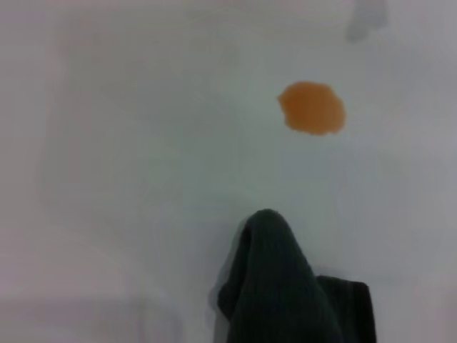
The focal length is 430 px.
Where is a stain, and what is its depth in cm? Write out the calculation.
Position in the image: (313, 110)
Endpoints: (281, 108), (343, 108)
Apparent size = 343 − 281 = 62 px
True size ≈ 3.9 cm
Distance = focal length × true size / apparent size = 430 × 3.9 / 62 = 27.0 cm
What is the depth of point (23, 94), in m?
0.23
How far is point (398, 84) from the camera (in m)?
0.28
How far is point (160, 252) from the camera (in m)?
0.21
